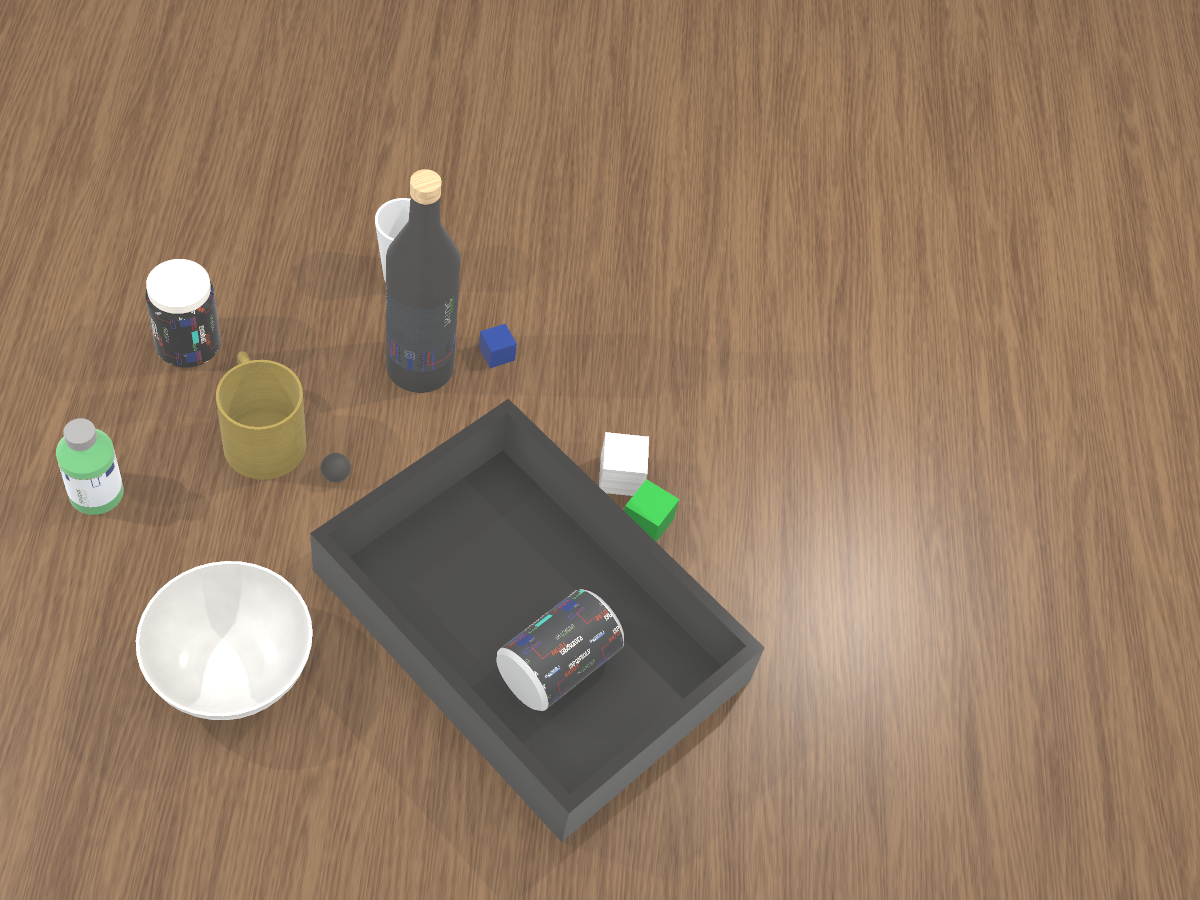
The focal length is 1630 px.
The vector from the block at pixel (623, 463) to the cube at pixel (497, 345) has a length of 0.21 meters.
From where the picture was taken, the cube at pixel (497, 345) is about 1.82 meters away.
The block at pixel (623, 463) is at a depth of 1.73 meters.
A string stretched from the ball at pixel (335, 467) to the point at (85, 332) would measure 0.34 meters.
